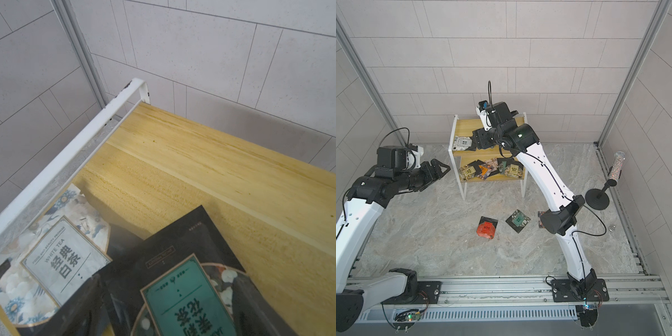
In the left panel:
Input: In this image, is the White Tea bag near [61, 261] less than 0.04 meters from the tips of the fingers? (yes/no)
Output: no
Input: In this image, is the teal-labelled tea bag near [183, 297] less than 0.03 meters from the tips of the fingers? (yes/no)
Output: yes
